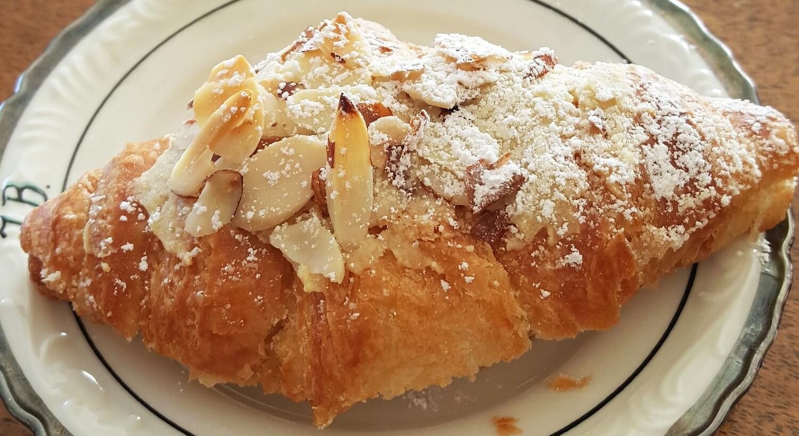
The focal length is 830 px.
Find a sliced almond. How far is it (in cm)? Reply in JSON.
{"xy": [349, 175], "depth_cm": 13.7}
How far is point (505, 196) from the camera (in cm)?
14.0
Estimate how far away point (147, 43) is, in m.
0.199
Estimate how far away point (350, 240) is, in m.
0.138
